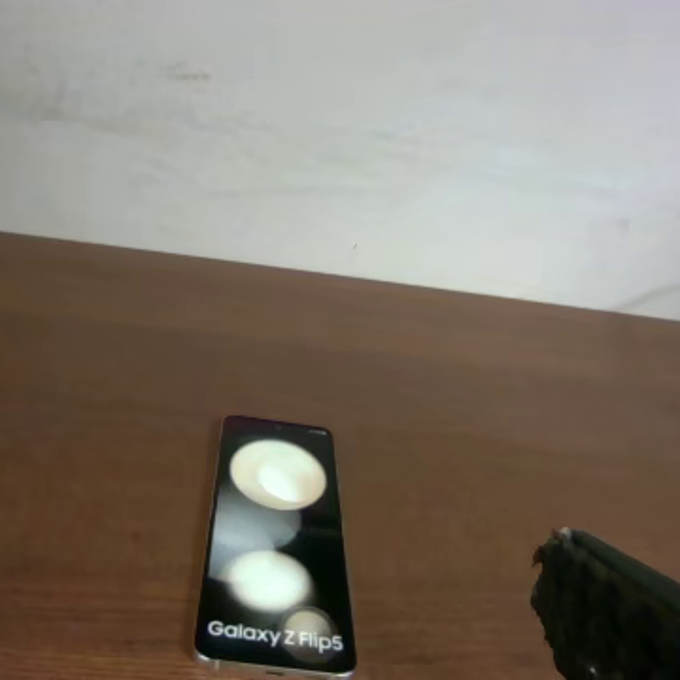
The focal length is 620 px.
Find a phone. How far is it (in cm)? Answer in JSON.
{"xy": [272, 622], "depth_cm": 27.6}
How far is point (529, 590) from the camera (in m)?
0.317
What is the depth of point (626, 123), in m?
0.570
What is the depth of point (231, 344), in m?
0.484
